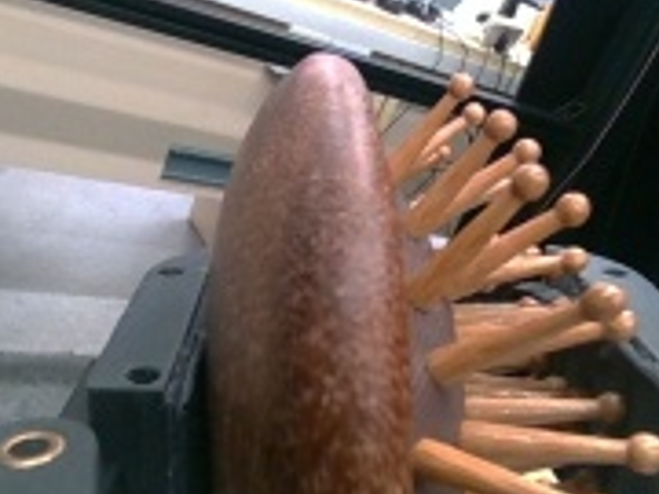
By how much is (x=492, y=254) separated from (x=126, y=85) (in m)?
1.28

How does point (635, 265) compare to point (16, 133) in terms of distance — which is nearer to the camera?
point (16, 133)

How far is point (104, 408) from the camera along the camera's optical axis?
81mm

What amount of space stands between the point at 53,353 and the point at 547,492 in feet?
4.75

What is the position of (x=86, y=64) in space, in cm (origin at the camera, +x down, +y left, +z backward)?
(-29.0, 38.6, -125.4)

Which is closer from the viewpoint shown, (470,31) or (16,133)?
(16,133)

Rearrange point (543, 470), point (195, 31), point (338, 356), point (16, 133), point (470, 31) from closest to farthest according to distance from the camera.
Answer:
point (338, 356) < point (543, 470) < point (195, 31) < point (16, 133) < point (470, 31)

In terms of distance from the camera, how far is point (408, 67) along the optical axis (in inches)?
46.92

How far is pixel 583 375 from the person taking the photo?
102mm

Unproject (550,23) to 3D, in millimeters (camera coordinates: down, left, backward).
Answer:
(-348, -344, -1256)

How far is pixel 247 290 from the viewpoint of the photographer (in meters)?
0.08

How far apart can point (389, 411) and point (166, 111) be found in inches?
52.89

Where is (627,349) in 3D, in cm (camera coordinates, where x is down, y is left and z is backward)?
(1.2, -3.4, -9.3)

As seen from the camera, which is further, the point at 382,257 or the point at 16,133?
the point at 16,133

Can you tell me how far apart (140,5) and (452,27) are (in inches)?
33.82

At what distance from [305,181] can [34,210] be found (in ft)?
6.22

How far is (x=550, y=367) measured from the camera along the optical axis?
11.0 centimetres

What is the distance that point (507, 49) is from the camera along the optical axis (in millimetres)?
1608

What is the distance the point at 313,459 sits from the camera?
0.07m

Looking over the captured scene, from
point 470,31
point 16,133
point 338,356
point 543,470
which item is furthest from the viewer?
point 470,31

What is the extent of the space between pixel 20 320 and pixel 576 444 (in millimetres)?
1509

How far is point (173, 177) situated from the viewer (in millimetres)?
1439

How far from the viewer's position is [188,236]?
2.04 meters
